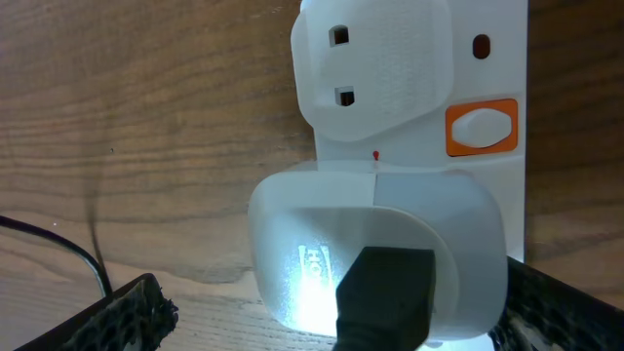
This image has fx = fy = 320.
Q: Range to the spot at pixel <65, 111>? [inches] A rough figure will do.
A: Roughly 7 in.
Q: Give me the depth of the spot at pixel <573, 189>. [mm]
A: Roughly 111 mm.
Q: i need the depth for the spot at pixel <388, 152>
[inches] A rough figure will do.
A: Roughly 4 in.
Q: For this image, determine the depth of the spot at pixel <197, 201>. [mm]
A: Roughly 167 mm.
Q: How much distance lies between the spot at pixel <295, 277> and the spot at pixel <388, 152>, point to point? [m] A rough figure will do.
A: Roughly 0.05 m.
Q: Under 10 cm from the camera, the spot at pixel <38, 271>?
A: No.
